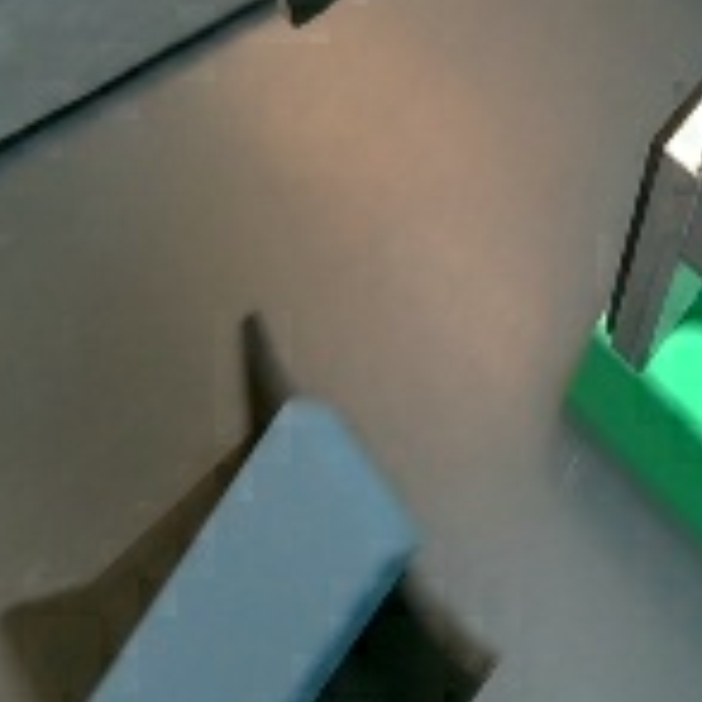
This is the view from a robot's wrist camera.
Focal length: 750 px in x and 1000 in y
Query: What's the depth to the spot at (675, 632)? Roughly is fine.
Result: 0.31 m
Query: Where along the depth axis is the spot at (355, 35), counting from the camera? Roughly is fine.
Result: 0.43 m
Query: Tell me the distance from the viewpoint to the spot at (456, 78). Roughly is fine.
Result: 0.43 m
